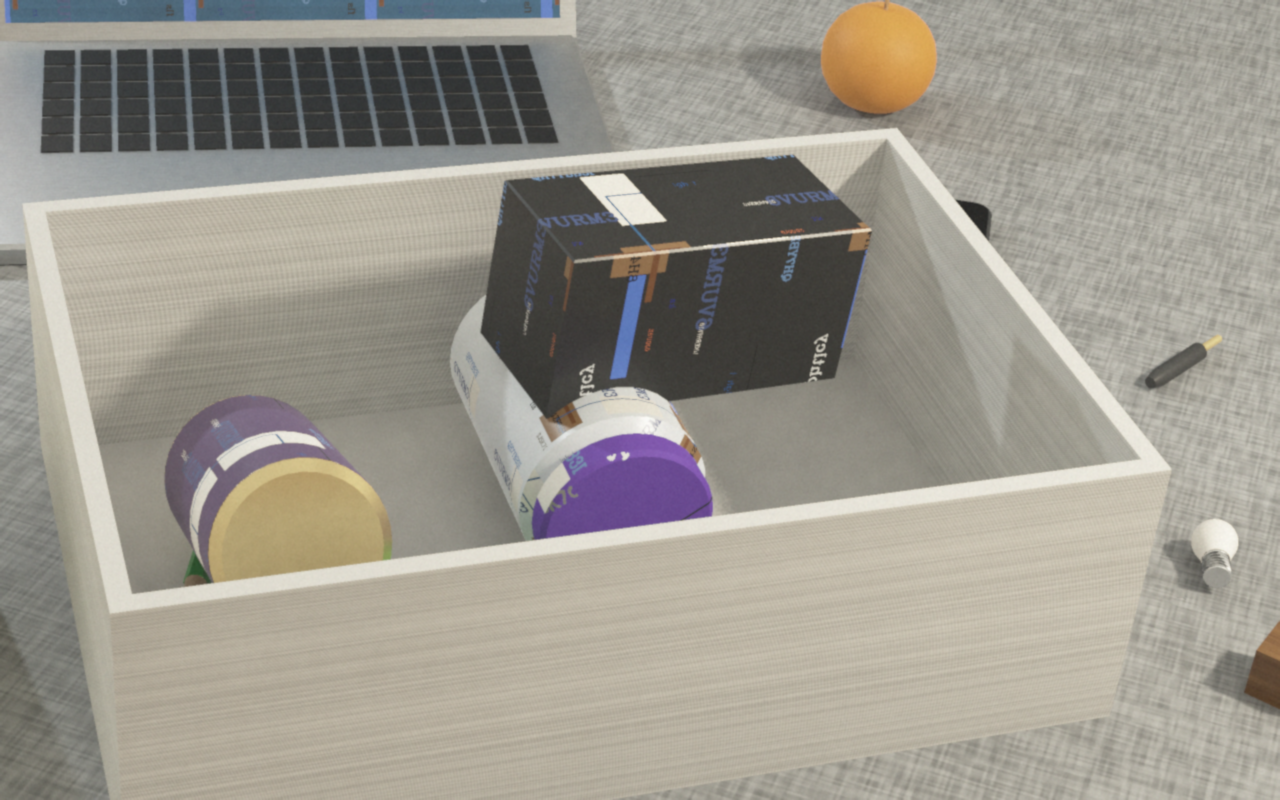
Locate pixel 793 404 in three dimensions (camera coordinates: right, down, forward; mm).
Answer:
(70, 2, 1105)

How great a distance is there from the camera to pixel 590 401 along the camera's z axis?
93.9 centimetres

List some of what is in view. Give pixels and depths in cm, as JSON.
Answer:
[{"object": "box", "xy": [672, 280], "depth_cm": 92.9}, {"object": "laptop", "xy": [277, 93], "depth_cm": 128.9}]

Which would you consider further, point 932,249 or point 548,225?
point 932,249

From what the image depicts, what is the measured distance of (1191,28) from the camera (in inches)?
58.04

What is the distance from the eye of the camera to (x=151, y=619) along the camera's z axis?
2.553 ft

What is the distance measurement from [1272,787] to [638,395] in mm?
284

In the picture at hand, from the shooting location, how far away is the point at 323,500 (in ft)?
2.825

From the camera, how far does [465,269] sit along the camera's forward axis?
104.5 cm

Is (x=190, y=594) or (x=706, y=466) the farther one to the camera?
(x=706, y=466)

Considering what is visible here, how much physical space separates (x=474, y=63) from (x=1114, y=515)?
567 millimetres

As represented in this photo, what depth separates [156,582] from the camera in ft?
3.174

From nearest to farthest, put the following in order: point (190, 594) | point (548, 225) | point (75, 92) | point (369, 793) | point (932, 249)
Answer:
1. point (190, 594)
2. point (369, 793)
3. point (548, 225)
4. point (932, 249)
5. point (75, 92)

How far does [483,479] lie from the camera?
1040 millimetres

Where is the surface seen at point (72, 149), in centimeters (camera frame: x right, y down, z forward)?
(-28.5, -12.6, 122.3)

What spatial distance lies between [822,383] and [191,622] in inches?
16.33

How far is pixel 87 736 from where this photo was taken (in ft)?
2.942

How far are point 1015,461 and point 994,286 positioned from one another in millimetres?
72
